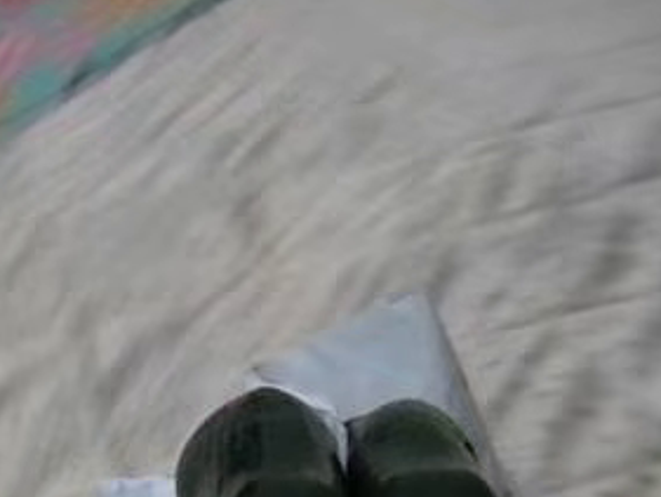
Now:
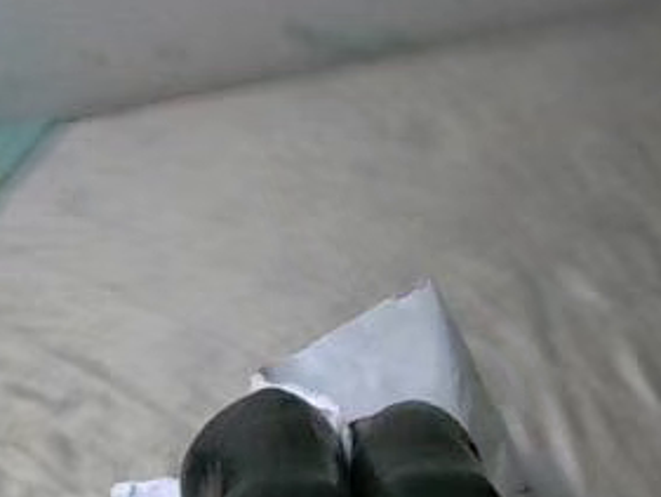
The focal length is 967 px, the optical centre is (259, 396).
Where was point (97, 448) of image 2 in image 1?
[401, 137]
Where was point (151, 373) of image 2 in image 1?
[485, 88]
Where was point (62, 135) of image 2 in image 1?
out of view
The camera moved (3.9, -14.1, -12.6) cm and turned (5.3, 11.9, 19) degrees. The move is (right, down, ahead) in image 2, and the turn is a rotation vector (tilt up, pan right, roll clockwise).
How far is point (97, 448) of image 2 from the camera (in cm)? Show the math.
In image 1: (401, 137)
Lens distortion: small
With the camera's turn undone = (401, 137) rotated by (-5.3, -11.9, -19) degrees = (126, 231)
Shift in y = 231 − 448 = -217 px
Pixels from centre = 231 − 396 = -165 px
Depth = (focal length × move down − pixels from centre × move ahead) / shift = (967 × (-14.1) − (-165) × (-12.6)) / (-217) = (-13634.7 − 2079) / (-217) = -15713.7 / (-217) = 72.4 cm
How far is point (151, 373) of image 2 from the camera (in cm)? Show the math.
In image 1: (485, 88)
Lens distortion: small
With the camera's turn undone = (485, 88) rotated by (-5.3, -11.9, -19) degrees = (188, 165)
Shift in y = 165 − 373 = -208 px
Pixels from centre = 165 − 396 = -231 px
Depth = (focal length × move down − pixels from centre × move ahead) / shift = (967 × (-14.1) − (-231) × (-12.6)) / (-208) = (-13634.7 − 2910.6) / (-208) = -16545.3 / (-208) = 79.5 cm
